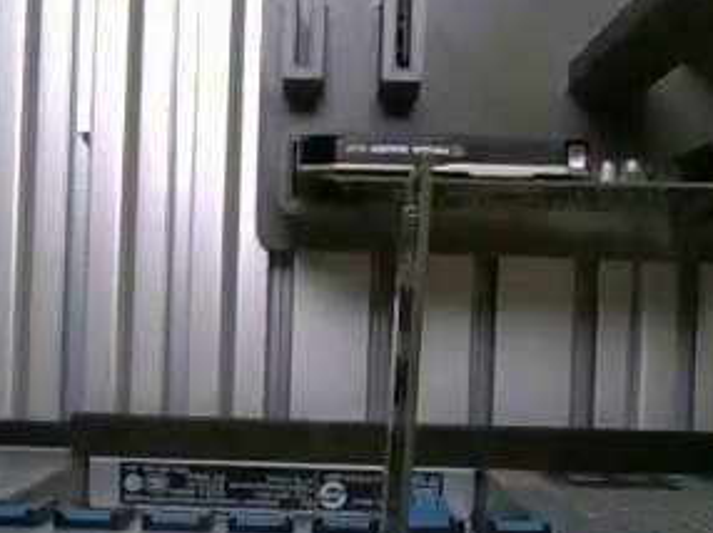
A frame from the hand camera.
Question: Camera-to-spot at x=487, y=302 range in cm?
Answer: 38.5 centimeters

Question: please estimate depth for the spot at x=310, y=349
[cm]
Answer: 37.7 centimeters

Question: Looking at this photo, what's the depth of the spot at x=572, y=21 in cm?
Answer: 38.3 centimeters

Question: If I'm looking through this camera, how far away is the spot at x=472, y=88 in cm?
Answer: 37.8 centimeters

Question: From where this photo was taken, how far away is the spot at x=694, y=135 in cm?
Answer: 38.3 centimeters

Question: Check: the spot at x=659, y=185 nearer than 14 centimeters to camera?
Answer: no

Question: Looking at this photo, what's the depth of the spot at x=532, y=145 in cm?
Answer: 31.0 centimeters

